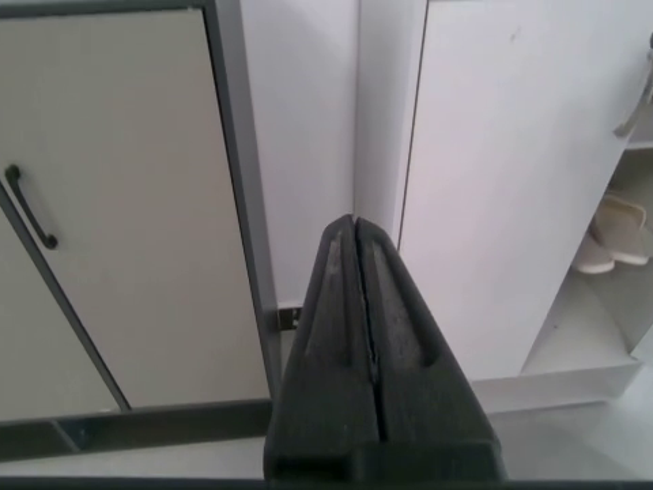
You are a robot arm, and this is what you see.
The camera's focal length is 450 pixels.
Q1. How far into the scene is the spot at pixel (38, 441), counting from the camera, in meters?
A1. 0.771

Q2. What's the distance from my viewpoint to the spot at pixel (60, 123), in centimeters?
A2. 39.3

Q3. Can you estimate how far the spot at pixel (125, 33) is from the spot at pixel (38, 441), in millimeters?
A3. 748

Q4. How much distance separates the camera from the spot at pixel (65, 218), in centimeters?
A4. 45.6

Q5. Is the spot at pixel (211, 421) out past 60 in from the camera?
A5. No

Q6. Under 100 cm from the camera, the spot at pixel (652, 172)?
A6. Yes

